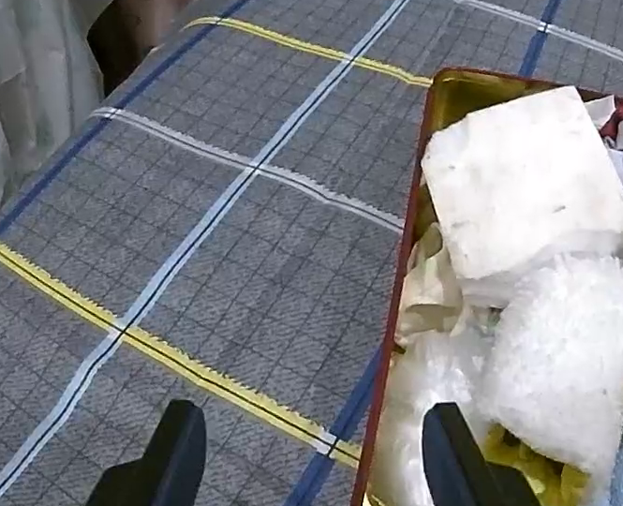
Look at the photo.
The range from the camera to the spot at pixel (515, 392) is 5.5in.
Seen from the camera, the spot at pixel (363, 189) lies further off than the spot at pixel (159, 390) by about 2.4in.
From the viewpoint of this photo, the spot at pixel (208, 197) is 11.3in away.
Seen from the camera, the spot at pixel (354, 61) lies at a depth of 13.8in.
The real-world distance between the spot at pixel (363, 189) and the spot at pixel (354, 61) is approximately 4.3in.
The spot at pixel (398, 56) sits 13.8in from the camera.
